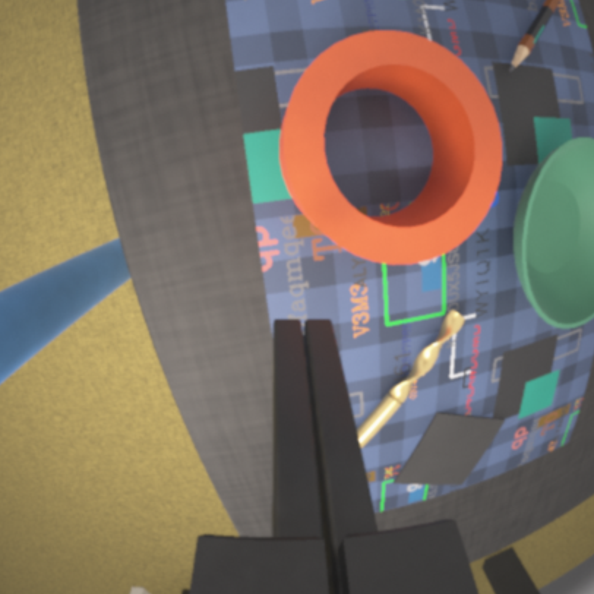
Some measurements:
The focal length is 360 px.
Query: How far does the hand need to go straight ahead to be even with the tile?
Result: Roughly 6.9 centimeters ahead of the tips.
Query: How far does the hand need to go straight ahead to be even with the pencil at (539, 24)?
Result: Roughly 12.9 centimeters ahead of the tips.
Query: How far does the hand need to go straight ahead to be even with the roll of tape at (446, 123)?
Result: Roughly 9.4 centimeters ahead of the tips.
